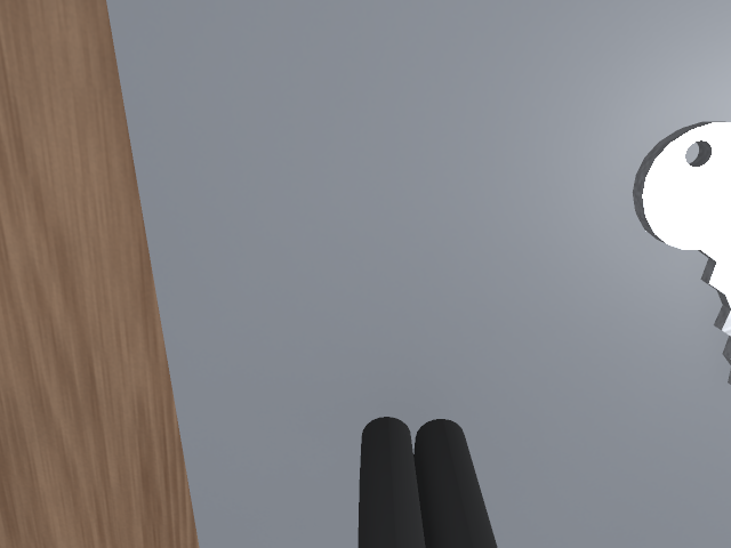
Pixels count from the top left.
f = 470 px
Q1. Is it the surface at <356, 135> or the surface at <185, 532> that's closer to the camera?
A1. the surface at <356, 135>

Q2. Depth reading at the key located at <692, 203>, in centimeters?
A2. 7.6cm

Q3. From the surface at <337, 313>, how far is the key located at <692, 203>, in centimeters?
A3. 6.2cm

